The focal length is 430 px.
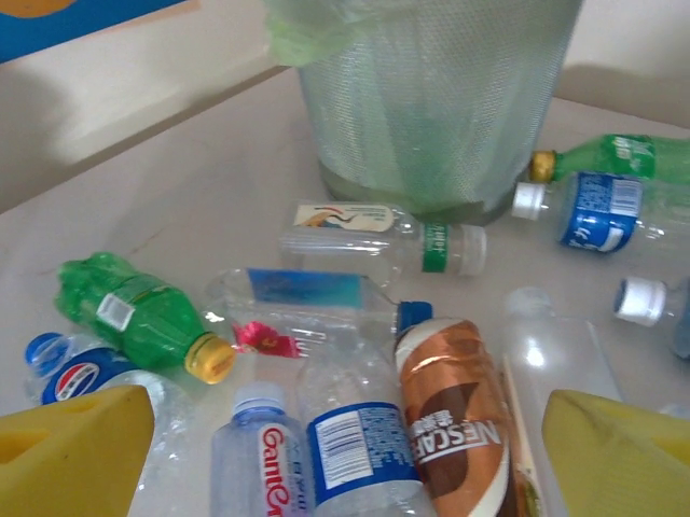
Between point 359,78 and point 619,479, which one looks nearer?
point 619,479

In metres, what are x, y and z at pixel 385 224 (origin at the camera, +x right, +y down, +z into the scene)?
(0.033, -0.026, 0.327)

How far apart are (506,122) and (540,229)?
119 mm

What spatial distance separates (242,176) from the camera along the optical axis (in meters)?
0.50

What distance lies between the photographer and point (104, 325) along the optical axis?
0.30 meters

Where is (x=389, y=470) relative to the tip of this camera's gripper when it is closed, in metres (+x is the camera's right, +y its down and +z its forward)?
(0.022, 0.071, 0.113)

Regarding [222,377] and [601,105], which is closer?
[222,377]

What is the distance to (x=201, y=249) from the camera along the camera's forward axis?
41.6 centimetres

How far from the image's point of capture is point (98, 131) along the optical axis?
0.60 meters

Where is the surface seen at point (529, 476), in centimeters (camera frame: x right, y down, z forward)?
(9.3, 10.8, 20.8)

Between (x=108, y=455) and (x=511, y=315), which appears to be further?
(x=511, y=315)

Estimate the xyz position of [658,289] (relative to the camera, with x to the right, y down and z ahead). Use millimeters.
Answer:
(207, 20, 275)

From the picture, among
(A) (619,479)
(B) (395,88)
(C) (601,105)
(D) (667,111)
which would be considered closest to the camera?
(A) (619,479)

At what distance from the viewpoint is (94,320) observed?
303mm

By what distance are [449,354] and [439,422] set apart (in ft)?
0.12

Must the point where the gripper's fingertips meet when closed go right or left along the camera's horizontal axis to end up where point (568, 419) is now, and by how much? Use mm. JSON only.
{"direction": "right", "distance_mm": 44}

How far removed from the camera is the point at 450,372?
0.761 ft

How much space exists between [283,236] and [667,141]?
1.115ft

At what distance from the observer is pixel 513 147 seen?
343 millimetres

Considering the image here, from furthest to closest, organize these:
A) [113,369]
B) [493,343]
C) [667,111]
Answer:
[667,111] > [493,343] > [113,369]

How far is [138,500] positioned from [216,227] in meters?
0.26

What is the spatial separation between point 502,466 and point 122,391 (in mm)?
188

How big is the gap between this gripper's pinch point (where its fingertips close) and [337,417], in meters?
0.14

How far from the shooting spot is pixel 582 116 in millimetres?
518

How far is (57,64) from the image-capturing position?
0.53 m

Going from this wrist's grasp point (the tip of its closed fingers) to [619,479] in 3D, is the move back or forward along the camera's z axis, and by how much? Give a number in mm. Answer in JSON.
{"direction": "back", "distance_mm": 24}

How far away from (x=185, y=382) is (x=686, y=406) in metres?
0.34
